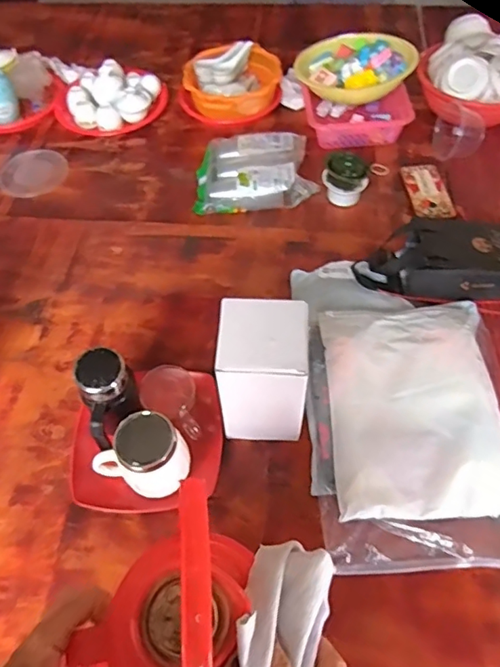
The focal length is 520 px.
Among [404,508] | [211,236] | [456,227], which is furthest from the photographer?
[211,236]

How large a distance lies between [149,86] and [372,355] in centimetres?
89.2

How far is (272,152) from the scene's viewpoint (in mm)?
1050

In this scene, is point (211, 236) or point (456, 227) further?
point (211, 236)

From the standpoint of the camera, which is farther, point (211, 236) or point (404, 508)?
point (211, 236)

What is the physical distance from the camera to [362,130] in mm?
1109

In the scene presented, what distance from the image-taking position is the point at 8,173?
116.0 centimetres

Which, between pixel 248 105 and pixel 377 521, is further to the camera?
pixel 248 105

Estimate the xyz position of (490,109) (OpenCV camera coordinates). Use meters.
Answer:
(0.499, -0.464, 1.081)

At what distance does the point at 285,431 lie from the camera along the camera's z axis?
2.350 feet

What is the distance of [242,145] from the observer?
3.509ft

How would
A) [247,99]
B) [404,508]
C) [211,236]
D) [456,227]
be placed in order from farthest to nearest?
[247,99] > [211,236] > [456,227] > [404,508]

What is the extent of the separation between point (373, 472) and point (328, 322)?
24.6 centimetres

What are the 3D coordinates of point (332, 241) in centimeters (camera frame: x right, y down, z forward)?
(15.5, -17.3, 98.1)

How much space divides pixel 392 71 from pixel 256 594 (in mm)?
1084

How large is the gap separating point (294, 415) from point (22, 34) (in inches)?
56.82

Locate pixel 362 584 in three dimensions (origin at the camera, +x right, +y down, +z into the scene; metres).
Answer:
(0.140, 0.313, 0.652)

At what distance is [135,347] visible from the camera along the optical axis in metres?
0.86

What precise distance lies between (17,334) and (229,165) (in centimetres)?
52.6

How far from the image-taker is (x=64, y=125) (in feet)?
4.07

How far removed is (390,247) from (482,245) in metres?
0.14

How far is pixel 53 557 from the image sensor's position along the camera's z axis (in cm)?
68.2

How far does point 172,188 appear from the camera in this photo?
3.655 feet
